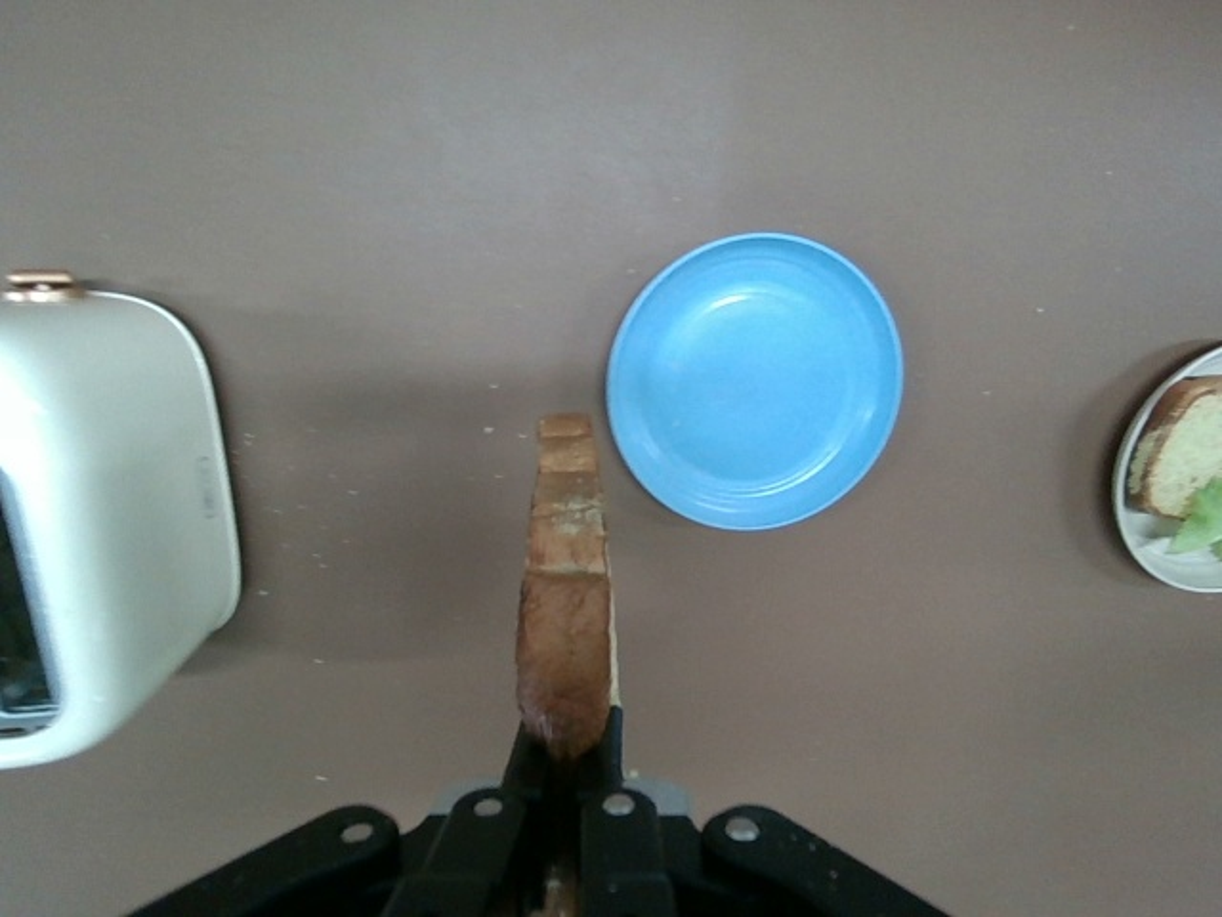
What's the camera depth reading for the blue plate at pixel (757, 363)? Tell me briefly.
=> Looking through the camera, the blue plate at pixel (757, 363) is about 50.2 centimeters away.
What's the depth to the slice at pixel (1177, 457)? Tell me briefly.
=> The slice at pixel (1177, 457) is at a depth of 51.7 centimeters.
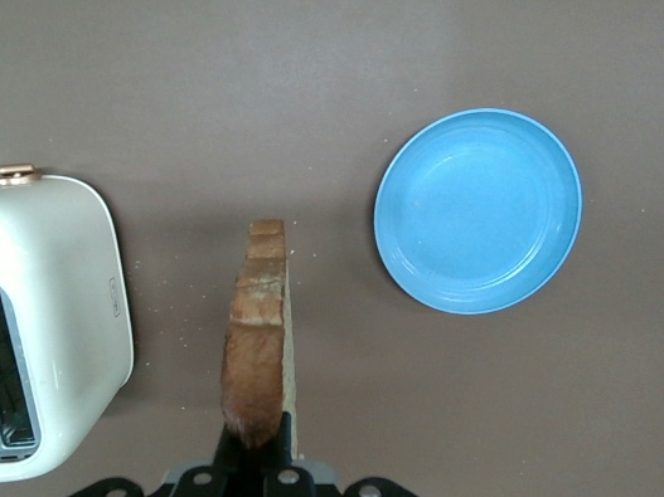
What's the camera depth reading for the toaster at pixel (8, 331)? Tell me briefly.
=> Looking through the camera, the toaster at pixel (8, 331) is about 37.9 centimeters away.
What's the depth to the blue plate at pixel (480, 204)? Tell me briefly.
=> The blue plate at pixel (480, 204) is at a depth of 47.9 centimeters.
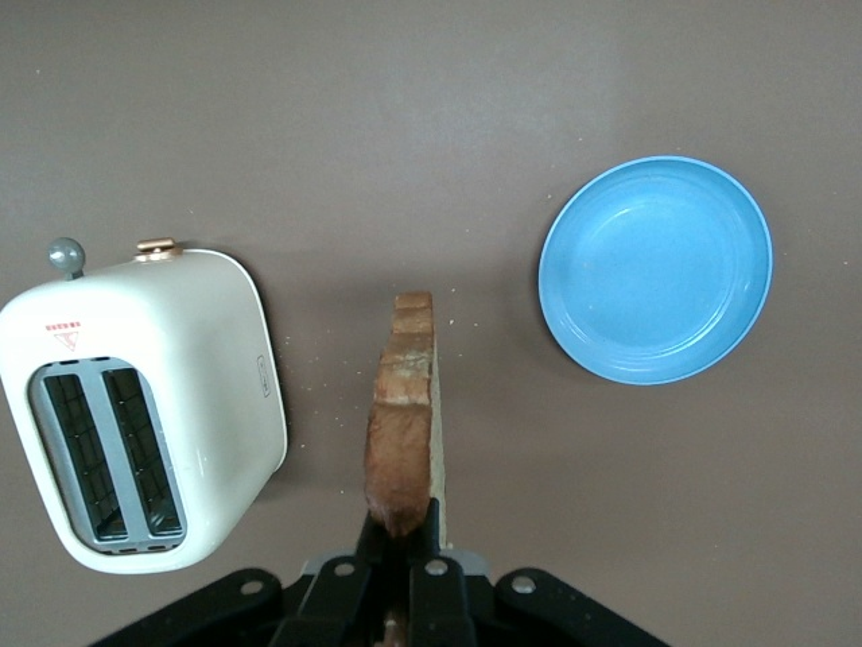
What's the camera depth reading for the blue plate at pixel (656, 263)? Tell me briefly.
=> Looking through the camera, the blue plate at pixel (656, 263) is about 46.2 centimeters away.
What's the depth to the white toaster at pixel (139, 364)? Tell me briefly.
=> The white toaster at pixel (139, 364) is at a depth of 34.0 centimeters.
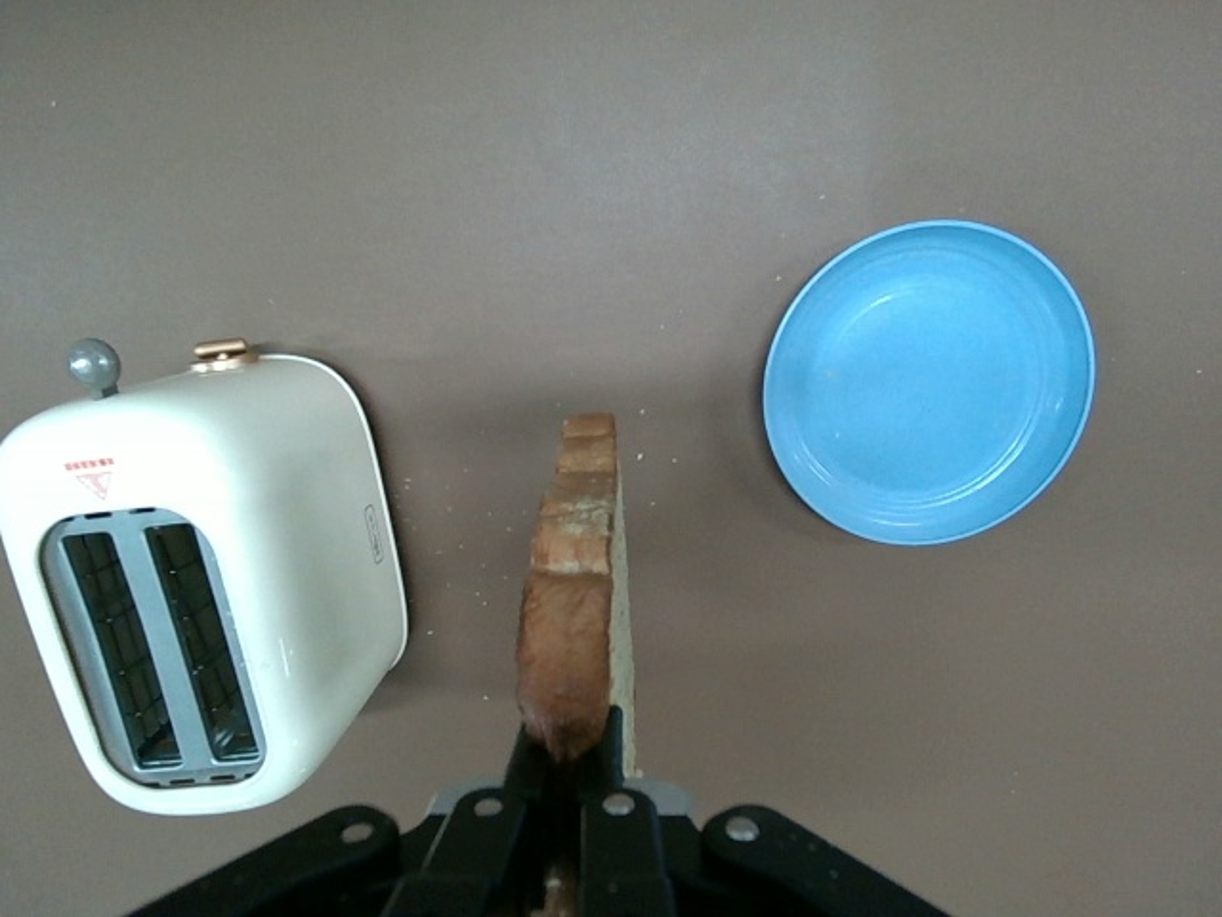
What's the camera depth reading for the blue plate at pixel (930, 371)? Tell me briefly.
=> Looking through the camera, the blue plate at pixel (930, 371) is about 46.2 centimeters away.
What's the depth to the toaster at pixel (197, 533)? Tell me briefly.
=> The toaster at pixel (197, 533) is at a depth of 34.5 centimeters.
